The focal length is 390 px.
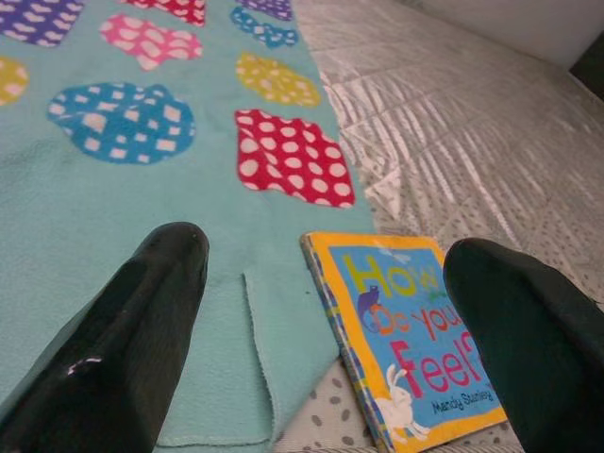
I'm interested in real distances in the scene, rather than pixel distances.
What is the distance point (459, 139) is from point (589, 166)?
39.7 cm

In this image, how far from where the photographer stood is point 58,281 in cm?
24.5

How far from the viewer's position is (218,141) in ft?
1.33

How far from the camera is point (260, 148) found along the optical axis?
1.390 feet

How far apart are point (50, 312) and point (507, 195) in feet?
1.96

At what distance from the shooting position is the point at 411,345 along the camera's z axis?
0.32 metres

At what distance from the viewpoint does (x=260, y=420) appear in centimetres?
23.1

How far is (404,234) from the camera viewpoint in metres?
0.43

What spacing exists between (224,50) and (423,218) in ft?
1.23

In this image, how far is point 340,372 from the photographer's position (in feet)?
0.94

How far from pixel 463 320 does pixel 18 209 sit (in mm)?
300

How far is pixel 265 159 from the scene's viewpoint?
41.4 cm

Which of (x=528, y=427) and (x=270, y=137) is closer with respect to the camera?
(x=528, y=427)

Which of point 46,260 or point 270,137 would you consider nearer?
point 46,260

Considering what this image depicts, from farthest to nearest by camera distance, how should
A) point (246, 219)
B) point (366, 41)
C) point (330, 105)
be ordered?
point (366, 41), point (330, 105), point (246, 219)

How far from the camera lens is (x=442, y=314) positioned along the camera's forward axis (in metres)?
0.36

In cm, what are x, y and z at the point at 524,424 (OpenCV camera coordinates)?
(4.1, 3.7, 7.2)

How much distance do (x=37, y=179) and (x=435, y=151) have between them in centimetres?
52.5

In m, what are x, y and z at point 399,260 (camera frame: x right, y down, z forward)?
(0.095, 0.034, 0.386)

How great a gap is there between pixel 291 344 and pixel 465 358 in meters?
0.16

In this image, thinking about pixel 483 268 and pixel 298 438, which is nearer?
pixel 483 268

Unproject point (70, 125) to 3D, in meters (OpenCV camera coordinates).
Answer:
(-0.211, -0.090, 0.340)

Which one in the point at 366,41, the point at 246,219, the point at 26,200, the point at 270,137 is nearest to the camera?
the point at 26,200
